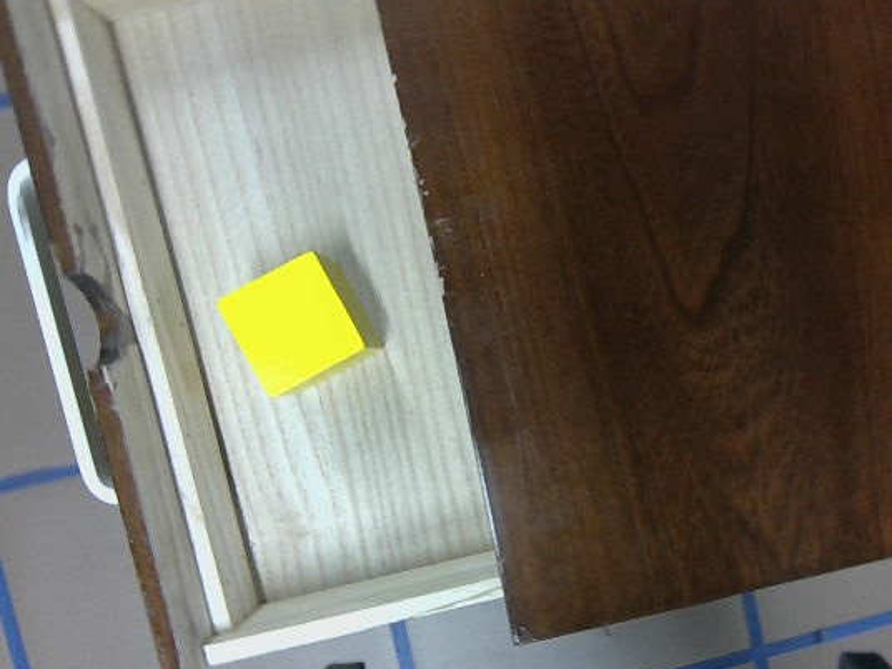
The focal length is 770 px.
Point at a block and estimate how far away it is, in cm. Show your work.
Location: (297, 322)
Opposite edges: (270, 271), (324, 372)
Apparent size = sqrt((324 - 270)^2 + (372 - 271)^2) = 115 px
Actual size ≈ 5.0 cm
Distance = focal length * actual size / apparent size = 770 * 5.0 / 115 = 33.5 cm
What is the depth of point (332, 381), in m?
0.39
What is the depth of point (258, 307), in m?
0.34
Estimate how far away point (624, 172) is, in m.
0.31
